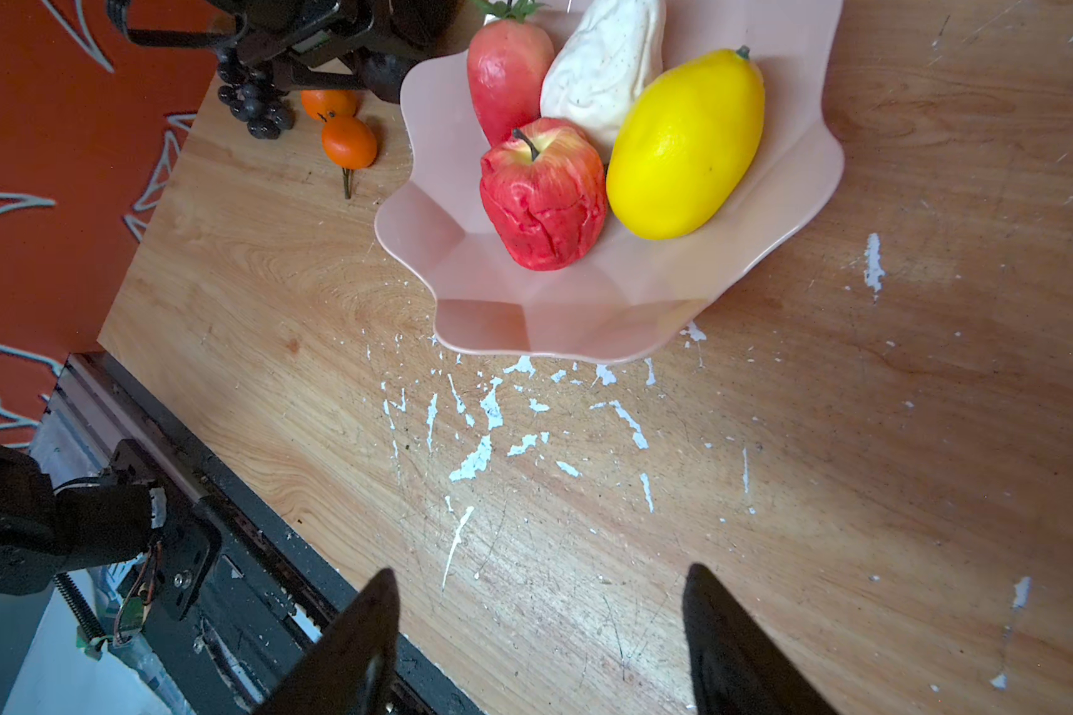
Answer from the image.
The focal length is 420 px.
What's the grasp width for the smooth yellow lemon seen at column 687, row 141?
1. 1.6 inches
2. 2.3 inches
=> 2
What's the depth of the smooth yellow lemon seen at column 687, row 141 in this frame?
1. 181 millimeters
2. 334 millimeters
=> 1
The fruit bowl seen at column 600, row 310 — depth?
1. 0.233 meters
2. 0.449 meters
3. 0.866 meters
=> 1
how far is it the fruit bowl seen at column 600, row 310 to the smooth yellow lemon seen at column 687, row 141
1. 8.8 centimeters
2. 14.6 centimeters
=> 1
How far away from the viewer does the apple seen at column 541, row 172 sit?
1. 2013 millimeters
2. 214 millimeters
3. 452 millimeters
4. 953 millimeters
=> 2
